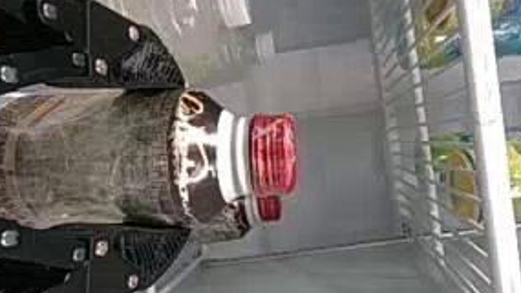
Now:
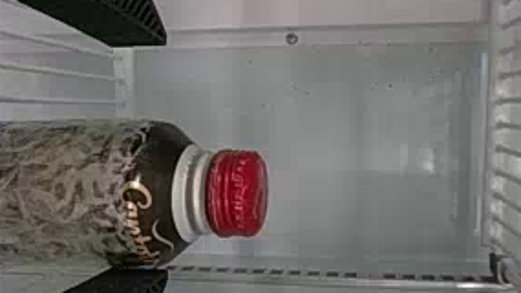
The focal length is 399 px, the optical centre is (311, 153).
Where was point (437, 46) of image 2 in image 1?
[357, 116]
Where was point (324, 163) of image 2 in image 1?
[305, 188]
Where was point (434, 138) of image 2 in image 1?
[363, 165]
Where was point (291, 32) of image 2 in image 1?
hidden
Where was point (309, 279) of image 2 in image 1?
[305, 252]
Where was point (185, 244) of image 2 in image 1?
[250, 226]
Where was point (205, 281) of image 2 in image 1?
[247, 262]
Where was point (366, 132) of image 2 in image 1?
[326, 167]
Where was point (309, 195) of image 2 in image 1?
[299, 207]
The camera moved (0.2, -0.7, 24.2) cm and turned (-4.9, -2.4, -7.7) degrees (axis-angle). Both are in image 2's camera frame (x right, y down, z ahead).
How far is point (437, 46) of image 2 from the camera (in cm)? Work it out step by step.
In image 1: (357, 116)
Lens distortion: small
Without the rotation = (357, 116) rotated by (4.9, 2.4, 7.7) degrees = (382, 89)
Parallax in x = 382 - 437 = -55 px
Pixels from centre = 382 - 311 = 71 px
Depth = (focal length * move right - pixels from centre * move ahead) / parallax = (399 * 0.2 - 71 * 24.2) / (-55) = (79.8 - 1718.2) / (-55) = -1638.4 / (-55) = 29.8 cm
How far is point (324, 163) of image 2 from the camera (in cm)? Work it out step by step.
In image 1: (305, 188)
Lens distortion: small
Without the rotation = (305, 188) rotated by (4.9, 2.4, 7.7) degrees = (319, 154)
Parallax in y = 154 - 163 = -9 px, too small to triangulate
Depth ~ 31.5 cm
